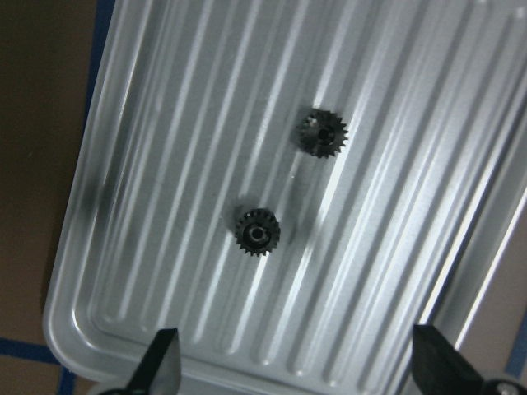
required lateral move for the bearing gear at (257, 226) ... Left.
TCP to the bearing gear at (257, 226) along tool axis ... 0.9 inches.
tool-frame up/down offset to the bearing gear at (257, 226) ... Up: 1.7 inches.
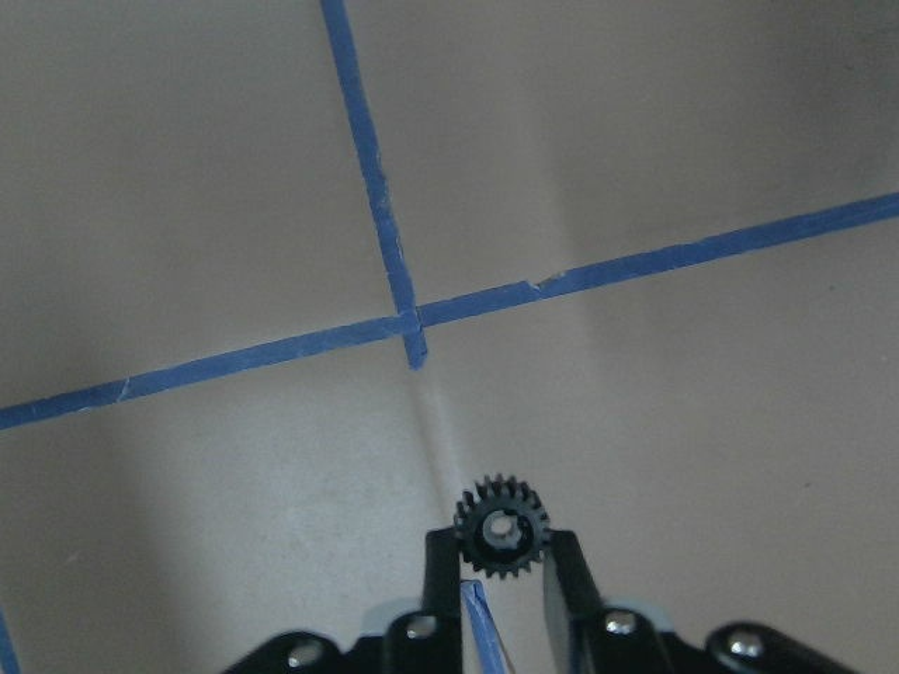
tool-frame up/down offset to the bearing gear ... Up: 0.5 inches.
